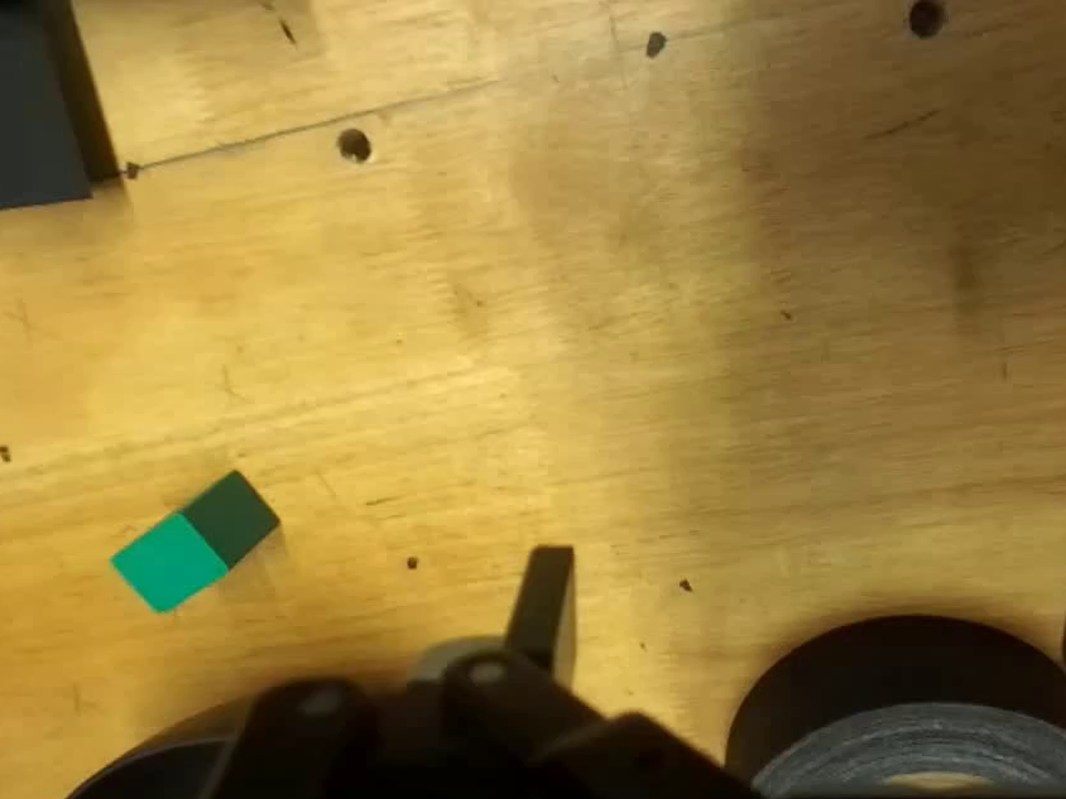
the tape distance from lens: 10.3in
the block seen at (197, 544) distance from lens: 11.0in
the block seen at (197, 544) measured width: 0.9in
